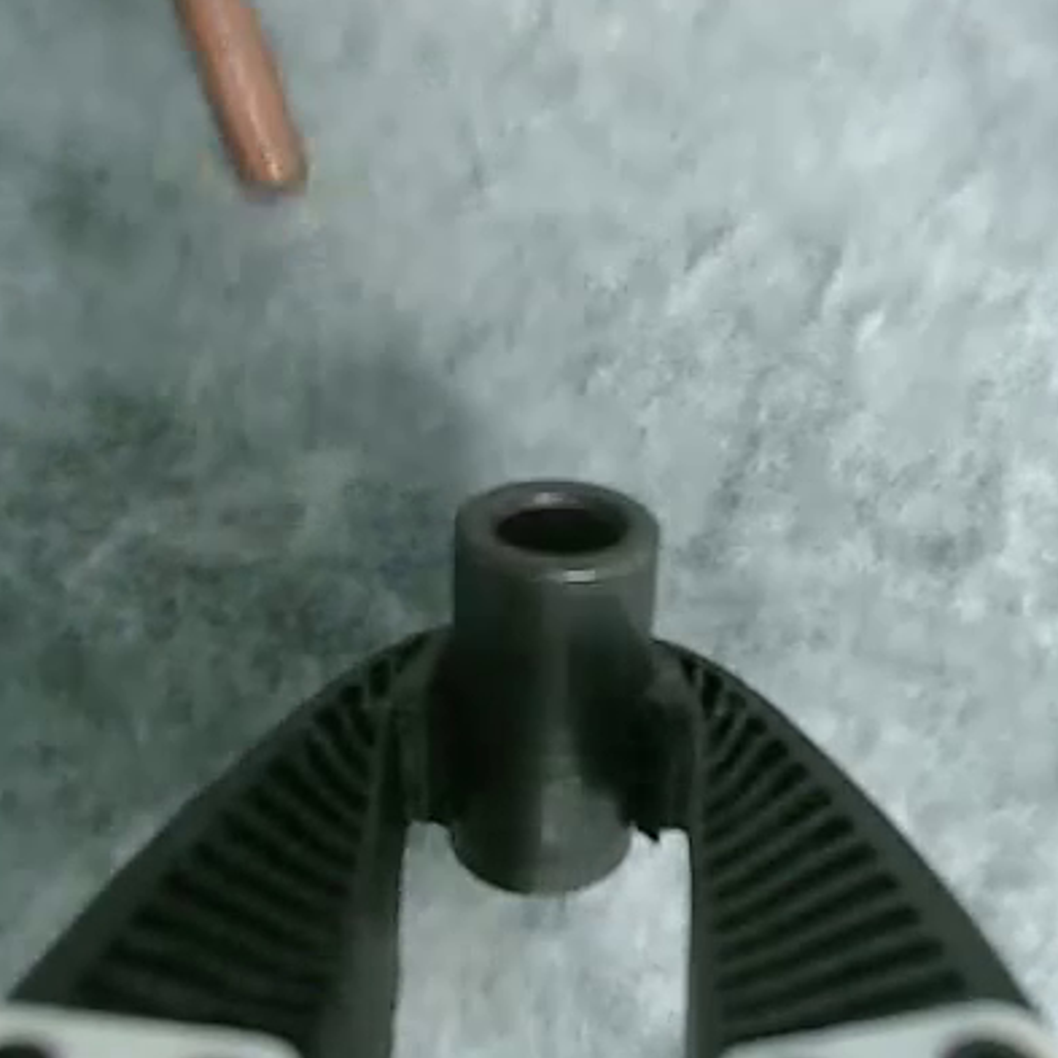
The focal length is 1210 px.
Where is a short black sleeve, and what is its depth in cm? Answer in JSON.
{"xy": [553, 601], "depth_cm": 10.0}
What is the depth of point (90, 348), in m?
0.15
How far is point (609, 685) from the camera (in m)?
0.10
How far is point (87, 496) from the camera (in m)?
0.15
